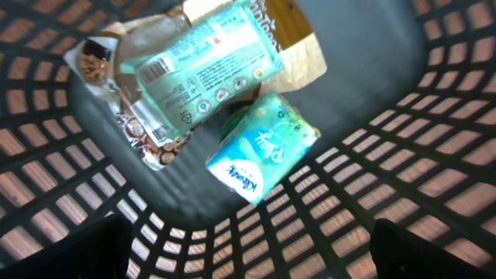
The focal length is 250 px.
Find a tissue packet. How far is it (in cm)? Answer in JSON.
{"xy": [273, 138], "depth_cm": 18.0}
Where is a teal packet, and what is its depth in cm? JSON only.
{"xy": [221, 58], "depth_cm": 21.9}
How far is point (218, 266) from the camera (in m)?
0.234
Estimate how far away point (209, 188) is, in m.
0.307
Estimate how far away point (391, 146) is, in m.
0.227
